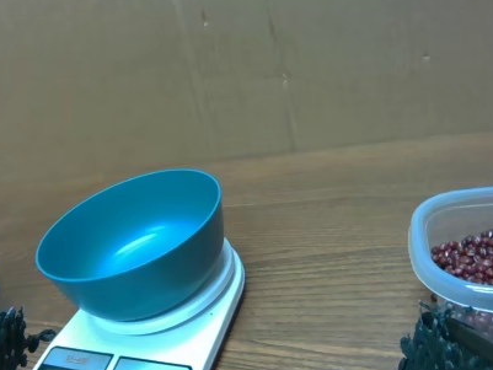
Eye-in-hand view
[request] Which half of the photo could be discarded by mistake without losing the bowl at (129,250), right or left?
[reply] Right.
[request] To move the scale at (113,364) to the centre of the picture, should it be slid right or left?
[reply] Right.
